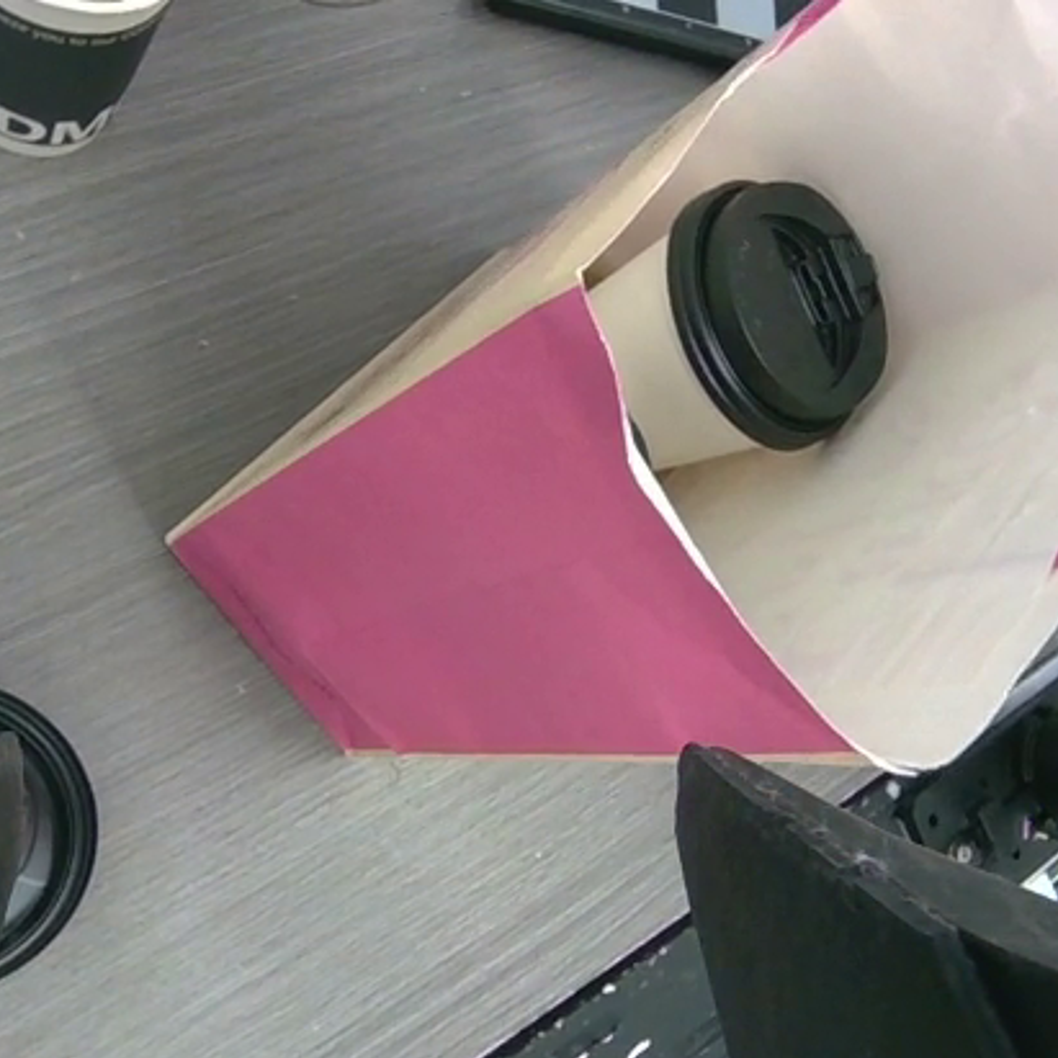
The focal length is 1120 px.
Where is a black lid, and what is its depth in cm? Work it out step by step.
Location: (778, 310)
Edges: (738, 183), (823, 437)
Span in pixels = √((823 - 738)² + (437 - 183)²) = 268 px
Physical span ≈ 8.4 cm
Depth = focal length · physical span / span in pixels = 1120 · 8.4 / 268 = 35.1 cm
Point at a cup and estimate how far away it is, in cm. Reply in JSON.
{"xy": [42, 57], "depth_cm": 35.2}
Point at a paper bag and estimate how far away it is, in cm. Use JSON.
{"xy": [505, 598], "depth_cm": 25.6}
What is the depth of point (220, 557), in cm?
38.1
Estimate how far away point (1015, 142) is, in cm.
31.3
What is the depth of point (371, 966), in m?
0.431
